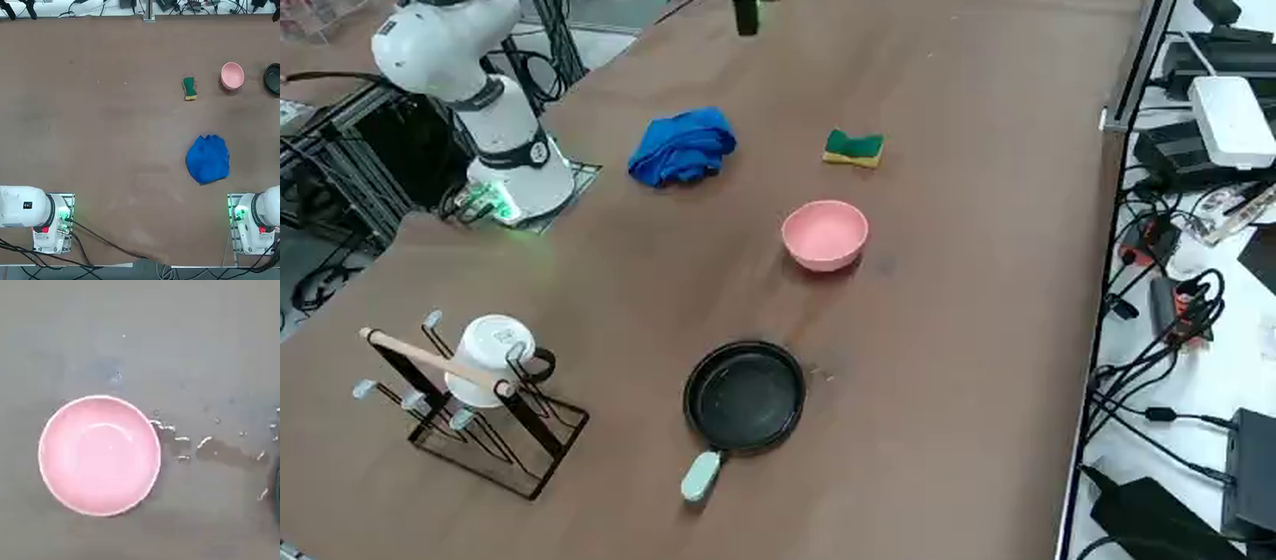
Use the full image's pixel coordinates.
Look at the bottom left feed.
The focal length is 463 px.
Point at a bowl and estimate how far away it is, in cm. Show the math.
Location: (100, 455)
Edge pixels: (38, 456), (161, 456)
Span in the image = 161 - 38 = 123 px
True span ≈ 13.8 cm
Distance from the camera = focal length · true span / span in the image = 463 · 13.8 / 123 = 51.9 cm
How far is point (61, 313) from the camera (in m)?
0.543
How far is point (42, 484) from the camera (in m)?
0.568
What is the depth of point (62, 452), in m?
0.544
